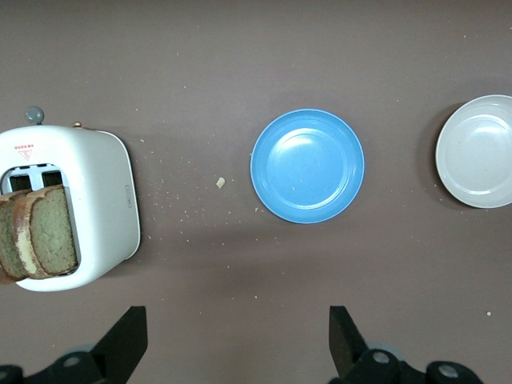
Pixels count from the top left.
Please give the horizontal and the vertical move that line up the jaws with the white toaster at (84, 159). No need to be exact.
Left: 22 centimetres; up: 9 centimetres
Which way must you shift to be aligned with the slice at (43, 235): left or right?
Left
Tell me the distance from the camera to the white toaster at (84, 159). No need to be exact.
Approx. 41 centimetres
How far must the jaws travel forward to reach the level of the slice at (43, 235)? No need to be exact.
Approx. 20 centimetres
